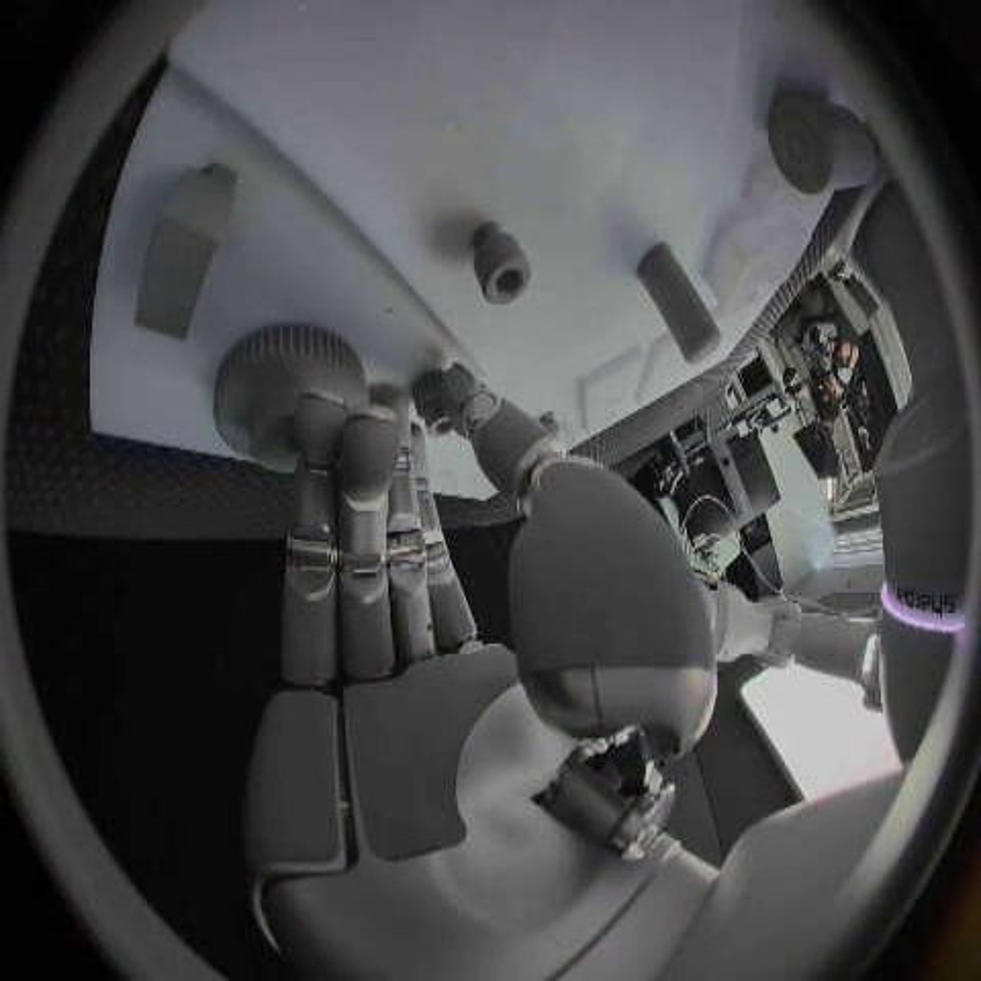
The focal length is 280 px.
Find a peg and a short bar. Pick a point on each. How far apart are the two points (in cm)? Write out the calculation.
Peg: pixel (501, 264), depth ≈ 5.4 cm
Short bar: pixel (675, 301), depth ≈ 7.8 cm
Offset across the image ≈ 6.9 cm
Depth offset = 7.8 - 5.4 = 2.4 cm
Total distance = √(offset across the image² + depth offset²) = √(6.9² + 2.4²) = 7.3 cm
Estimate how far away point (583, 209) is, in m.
0.064
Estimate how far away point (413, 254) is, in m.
0.061
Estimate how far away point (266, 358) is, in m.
0.067
